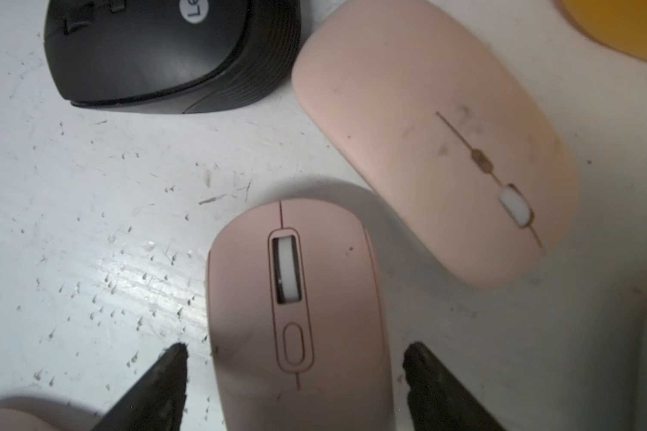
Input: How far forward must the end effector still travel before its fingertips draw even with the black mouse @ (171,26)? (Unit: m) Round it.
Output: about 0.04 meters
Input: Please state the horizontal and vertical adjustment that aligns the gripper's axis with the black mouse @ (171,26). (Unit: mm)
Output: 41 millimeters to the left; 91 millimeters up
